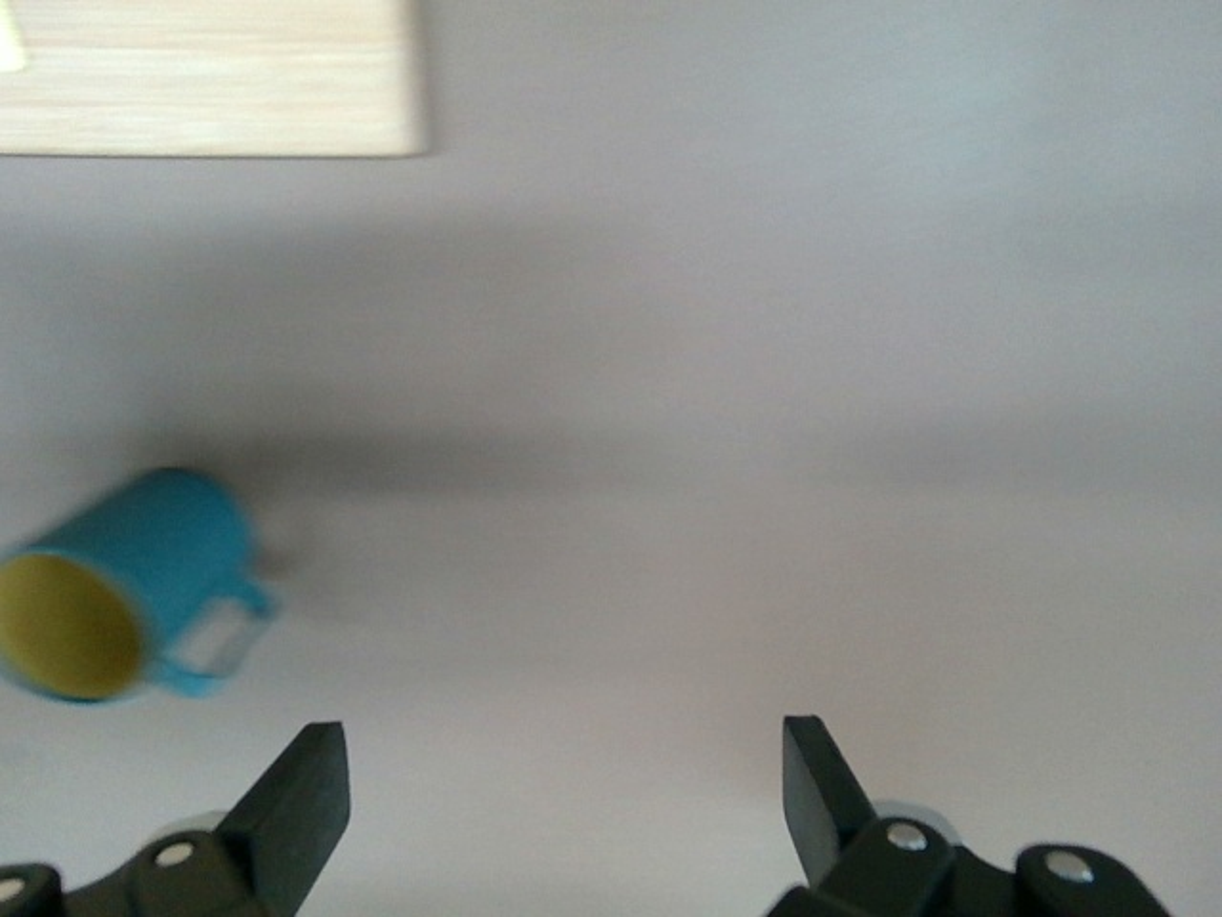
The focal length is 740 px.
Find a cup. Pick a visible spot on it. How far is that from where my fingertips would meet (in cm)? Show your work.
Where the fingertips would meet: pixel (567, 730), depth: about 16.4 cm
Cup: pixel (65, 581), depth: about 33.6 cm
Forward = object depth - fingertip depth = 33.6 - 16.4 = 17.2 cm
Right of the fingertips: about -24.2 cm
Down from the fingertips: about -0.5 cm
Distance = sqrt(forward^2 + right^2 + down^2) = sqrt(17.2^2 + (-24.2)^2 + (-0.5)^2) = 29.7 cm
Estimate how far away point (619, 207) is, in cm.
33.7
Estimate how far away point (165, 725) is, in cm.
44.5
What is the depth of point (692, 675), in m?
0.426
